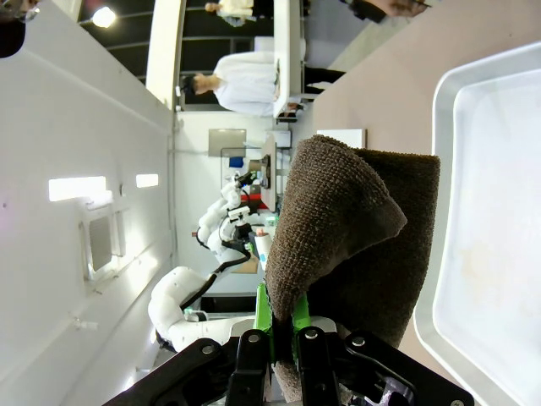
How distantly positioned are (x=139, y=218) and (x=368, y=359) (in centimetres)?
445.9

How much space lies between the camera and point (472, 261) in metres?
0.31

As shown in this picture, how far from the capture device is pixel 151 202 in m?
4.72

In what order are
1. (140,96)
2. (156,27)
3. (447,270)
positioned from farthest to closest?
(156,27) > (140,96) > (447,270)

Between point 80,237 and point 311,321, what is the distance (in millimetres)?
2946

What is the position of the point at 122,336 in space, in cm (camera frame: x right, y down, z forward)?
(-173.0, 148.1, 310.4)

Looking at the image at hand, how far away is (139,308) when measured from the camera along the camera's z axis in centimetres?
383.1

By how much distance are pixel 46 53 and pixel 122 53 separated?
178.25 inches

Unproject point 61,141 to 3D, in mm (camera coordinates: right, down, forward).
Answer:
(-1767, -566, 2146)

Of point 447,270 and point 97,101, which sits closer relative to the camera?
point 447,270

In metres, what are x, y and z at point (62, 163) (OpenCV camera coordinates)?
(-1.757, -0.380, 2.172)

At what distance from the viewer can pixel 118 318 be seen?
3077 mm

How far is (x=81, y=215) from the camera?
2512 millimetres

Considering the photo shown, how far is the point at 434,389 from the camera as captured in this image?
70 millimetres

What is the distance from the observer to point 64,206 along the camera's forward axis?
2.21m

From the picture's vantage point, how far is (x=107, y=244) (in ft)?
9.95

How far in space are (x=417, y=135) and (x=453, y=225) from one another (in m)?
0.16

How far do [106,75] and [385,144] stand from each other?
3.44 metres

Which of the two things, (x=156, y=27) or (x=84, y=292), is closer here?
(x=84, y=292)

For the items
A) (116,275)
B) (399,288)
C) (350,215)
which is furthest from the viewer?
(116,275)

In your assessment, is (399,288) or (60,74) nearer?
(399,288)

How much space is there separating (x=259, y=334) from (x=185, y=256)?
6372 millimetres

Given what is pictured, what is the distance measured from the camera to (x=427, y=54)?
37.9 centimetres
